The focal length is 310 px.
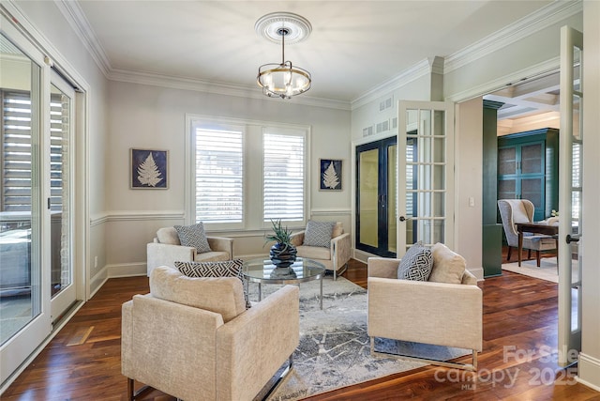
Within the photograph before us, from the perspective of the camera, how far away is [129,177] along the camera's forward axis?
449 centimetres

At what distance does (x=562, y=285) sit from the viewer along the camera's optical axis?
88.8 inches

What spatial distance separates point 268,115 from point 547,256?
232 inches

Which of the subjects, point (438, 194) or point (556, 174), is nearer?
point (438, 194)

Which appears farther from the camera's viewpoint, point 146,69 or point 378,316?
point 146,69

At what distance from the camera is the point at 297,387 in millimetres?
1978

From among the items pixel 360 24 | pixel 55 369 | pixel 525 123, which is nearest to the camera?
pixel 55 369

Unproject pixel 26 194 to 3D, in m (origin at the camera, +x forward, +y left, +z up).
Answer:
(2.29, 2.01, 0.04)

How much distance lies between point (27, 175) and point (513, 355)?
154 inches

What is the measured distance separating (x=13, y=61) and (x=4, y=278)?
1.48 metres

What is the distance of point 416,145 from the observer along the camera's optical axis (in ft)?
13.5

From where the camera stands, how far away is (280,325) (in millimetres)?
1934

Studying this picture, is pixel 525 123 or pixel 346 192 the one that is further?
pixel 525 123

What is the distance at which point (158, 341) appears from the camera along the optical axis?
169 centimetres

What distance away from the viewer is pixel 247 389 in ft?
5.28

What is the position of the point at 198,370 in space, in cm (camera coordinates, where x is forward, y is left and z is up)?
(158, 51, -86)

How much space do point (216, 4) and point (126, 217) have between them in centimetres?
313

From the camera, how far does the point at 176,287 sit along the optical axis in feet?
5.59

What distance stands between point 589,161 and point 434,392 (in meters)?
1.83

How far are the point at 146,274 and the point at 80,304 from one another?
1.22m

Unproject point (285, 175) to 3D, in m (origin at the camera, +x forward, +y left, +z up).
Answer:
(5.43, 0.25, 0.44)

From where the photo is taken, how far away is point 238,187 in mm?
5117

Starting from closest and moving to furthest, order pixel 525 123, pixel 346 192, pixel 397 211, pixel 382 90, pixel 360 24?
pixel 360 24 < pixel 397 211 < pixel 382 90 < pixel 346 192 < pixel 525 123
